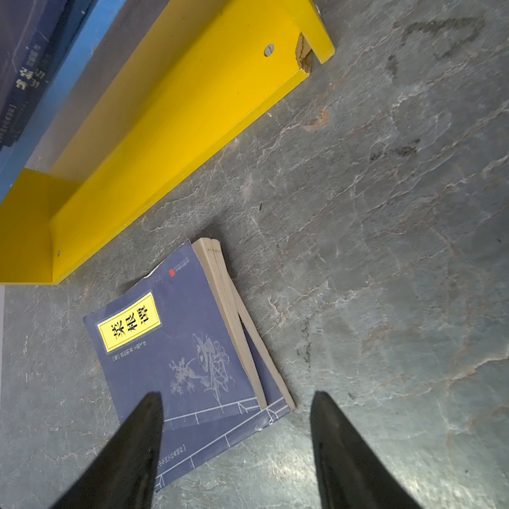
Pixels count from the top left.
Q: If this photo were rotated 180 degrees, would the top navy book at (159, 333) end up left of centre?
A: no
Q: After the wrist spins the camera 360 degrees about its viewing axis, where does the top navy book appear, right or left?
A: left
